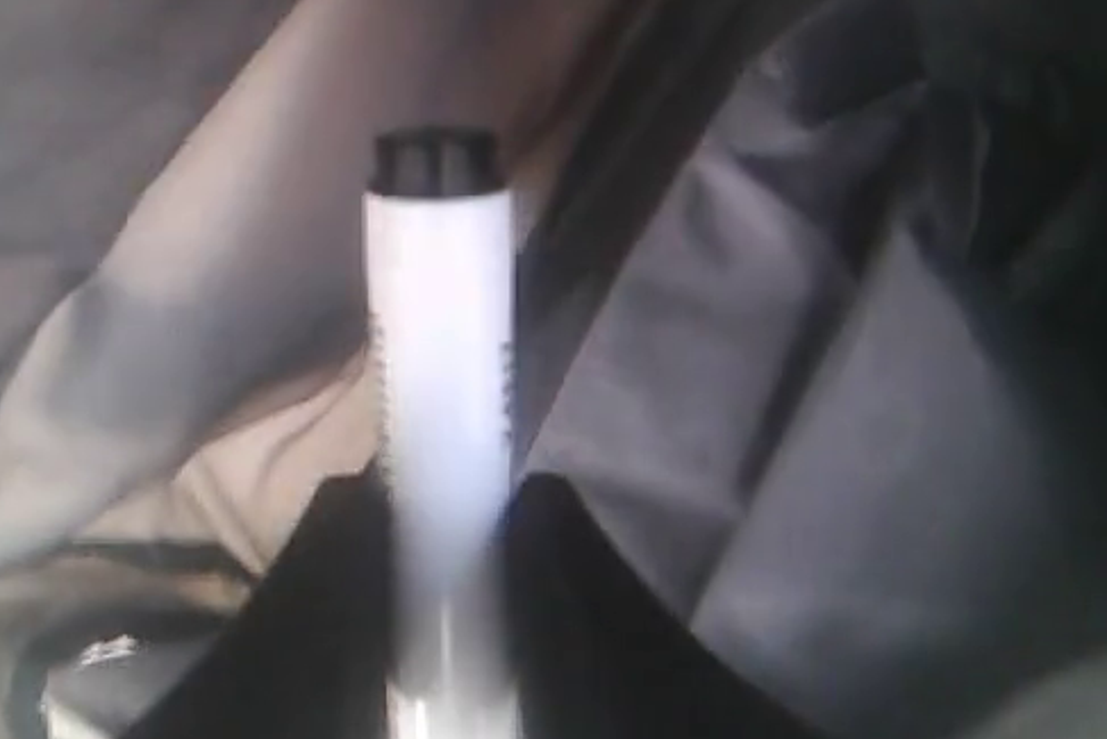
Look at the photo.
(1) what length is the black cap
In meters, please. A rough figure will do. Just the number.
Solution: 0.01
